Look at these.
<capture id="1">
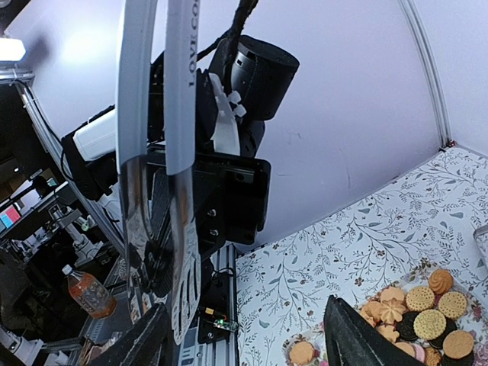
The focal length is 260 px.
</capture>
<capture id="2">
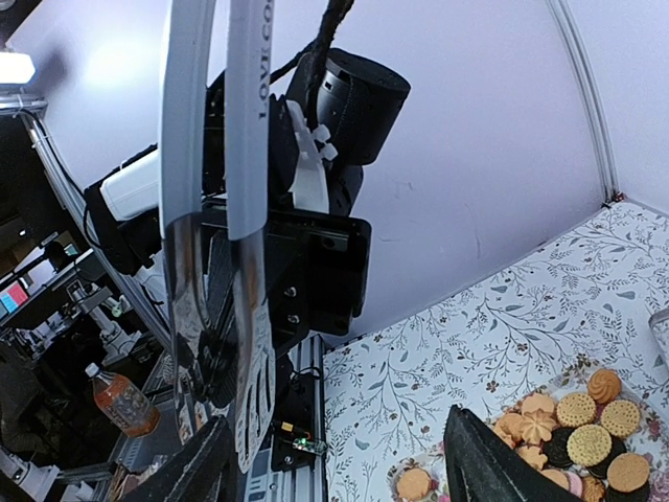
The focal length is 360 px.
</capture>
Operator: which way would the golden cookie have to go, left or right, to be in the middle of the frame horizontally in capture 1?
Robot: left
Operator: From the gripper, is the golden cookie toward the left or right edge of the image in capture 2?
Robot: right
